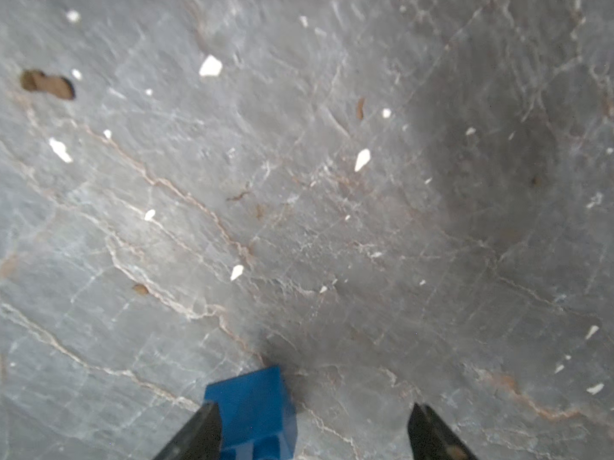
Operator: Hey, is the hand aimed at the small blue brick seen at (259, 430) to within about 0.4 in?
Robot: No.
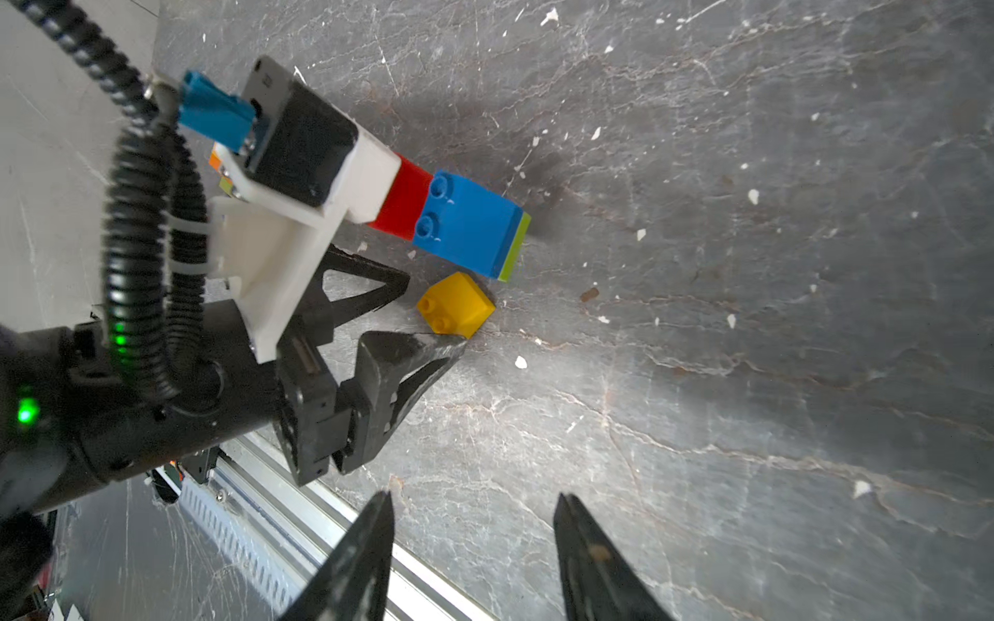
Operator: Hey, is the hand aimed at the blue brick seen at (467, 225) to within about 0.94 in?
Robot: No.
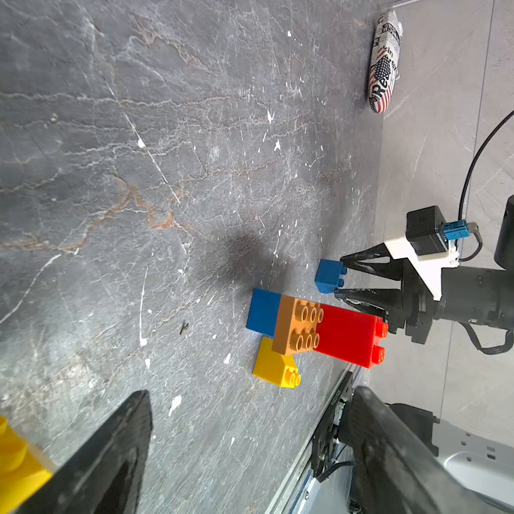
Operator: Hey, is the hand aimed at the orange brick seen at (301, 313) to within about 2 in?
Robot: Yes.
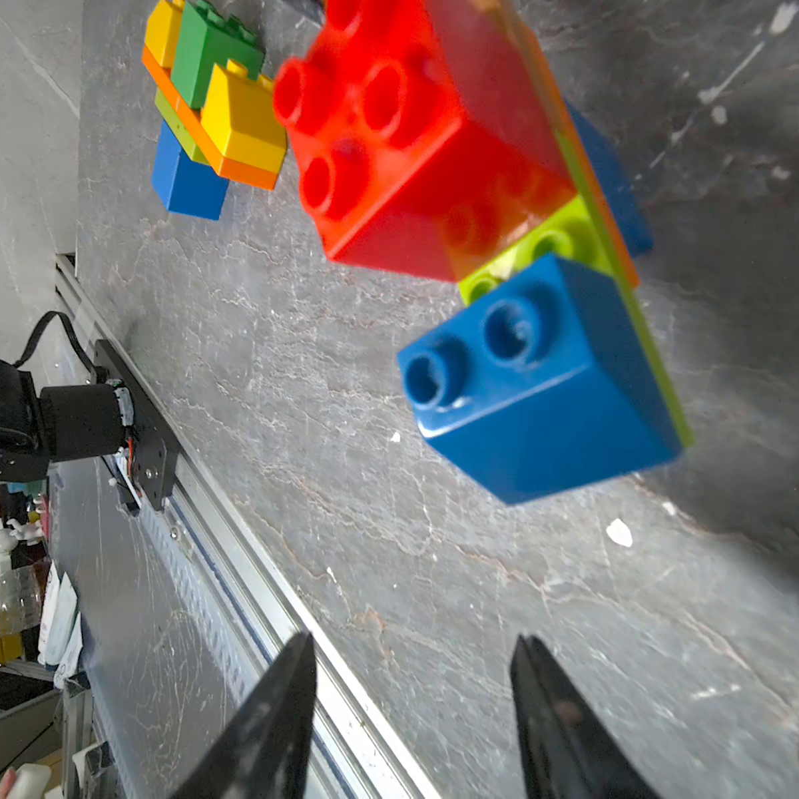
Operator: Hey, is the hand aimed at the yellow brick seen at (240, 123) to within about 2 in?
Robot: No.
